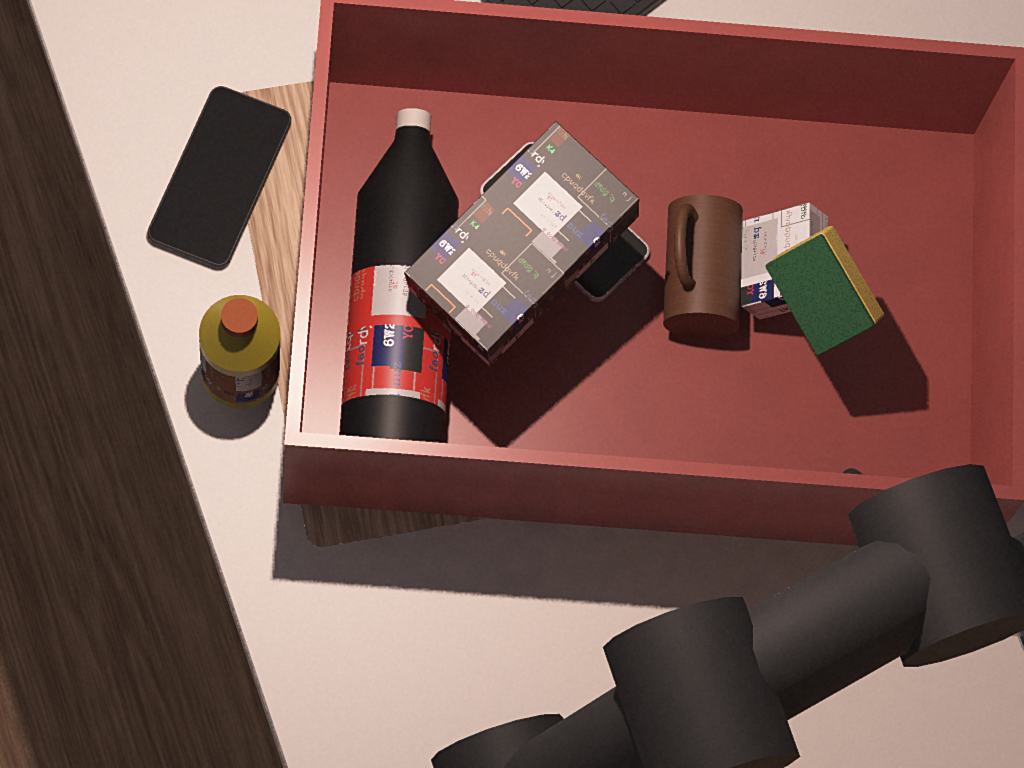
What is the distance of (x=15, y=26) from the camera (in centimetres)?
386.0

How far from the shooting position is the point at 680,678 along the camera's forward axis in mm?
2259

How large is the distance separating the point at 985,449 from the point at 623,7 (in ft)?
1.70

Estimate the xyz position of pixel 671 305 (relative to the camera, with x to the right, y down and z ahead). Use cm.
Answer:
(13.7, -6.7, 275.5)

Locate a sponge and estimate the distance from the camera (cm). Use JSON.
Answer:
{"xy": [824, 290], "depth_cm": 268.1}

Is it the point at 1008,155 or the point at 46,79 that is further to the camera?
the point at 46,79

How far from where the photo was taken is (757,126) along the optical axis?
2866mm

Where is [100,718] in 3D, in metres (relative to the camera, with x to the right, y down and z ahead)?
(-0.462, 0.375, 3.607)

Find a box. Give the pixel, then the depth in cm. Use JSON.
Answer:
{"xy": [522, 243], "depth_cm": 264.2}

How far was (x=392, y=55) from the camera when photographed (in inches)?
109.72

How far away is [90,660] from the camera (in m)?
3.63

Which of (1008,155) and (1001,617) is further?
(1008,155)

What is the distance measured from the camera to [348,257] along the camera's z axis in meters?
2.80

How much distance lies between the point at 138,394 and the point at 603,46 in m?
1.15

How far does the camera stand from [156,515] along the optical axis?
3.69 meters

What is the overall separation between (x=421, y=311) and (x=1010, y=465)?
1.657ft

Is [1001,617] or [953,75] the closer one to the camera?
[1001,617]

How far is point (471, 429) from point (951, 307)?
440 mm

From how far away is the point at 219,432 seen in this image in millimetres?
2744
